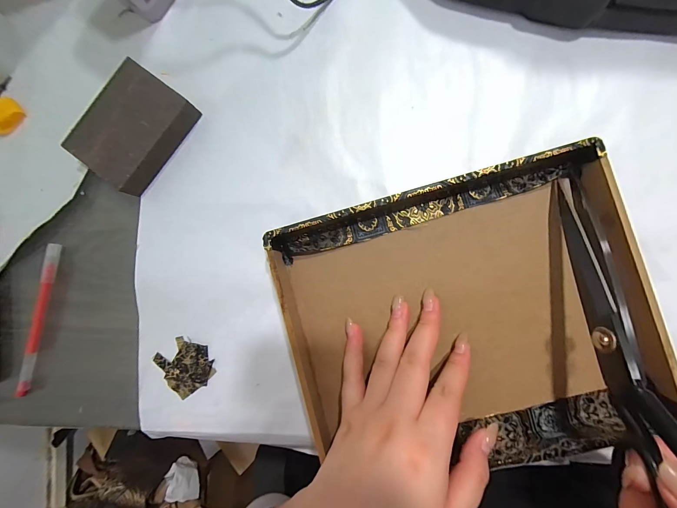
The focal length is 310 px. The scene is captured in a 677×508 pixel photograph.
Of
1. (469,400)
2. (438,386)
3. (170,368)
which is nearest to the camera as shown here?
(438,386)

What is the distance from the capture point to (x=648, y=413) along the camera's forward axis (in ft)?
0.552

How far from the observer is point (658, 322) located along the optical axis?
0.210 metres

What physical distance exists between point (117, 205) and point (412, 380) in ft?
1.053

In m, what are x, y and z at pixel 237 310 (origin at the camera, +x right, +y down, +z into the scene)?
(-0.090, 0.050, 0.272)

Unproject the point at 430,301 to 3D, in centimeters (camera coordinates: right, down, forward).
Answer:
(7.3, 3.8, 24.1)

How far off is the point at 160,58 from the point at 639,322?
44.5 centimetres

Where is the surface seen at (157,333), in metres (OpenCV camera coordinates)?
(-0.162, 0.072, 0.276)

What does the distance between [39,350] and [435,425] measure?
14.21 inches

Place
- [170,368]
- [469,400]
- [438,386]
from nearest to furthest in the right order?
[438,386]
[469,400]
[170,368]

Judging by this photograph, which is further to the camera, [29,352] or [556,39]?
[29,352]

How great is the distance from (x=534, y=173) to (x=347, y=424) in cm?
24.3

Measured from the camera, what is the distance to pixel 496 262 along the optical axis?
0.810 ft

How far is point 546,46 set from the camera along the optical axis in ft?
0.834

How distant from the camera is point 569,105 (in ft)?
0.825

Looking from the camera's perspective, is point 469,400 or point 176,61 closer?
point 469,400

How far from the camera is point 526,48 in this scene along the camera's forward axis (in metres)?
0.256

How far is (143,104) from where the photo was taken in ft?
0.857

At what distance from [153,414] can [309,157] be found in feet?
0.886

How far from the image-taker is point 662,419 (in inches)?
6.42

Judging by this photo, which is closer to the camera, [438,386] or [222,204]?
[438,386]

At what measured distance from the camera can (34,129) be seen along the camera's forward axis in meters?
0.307

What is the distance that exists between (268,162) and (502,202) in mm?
203
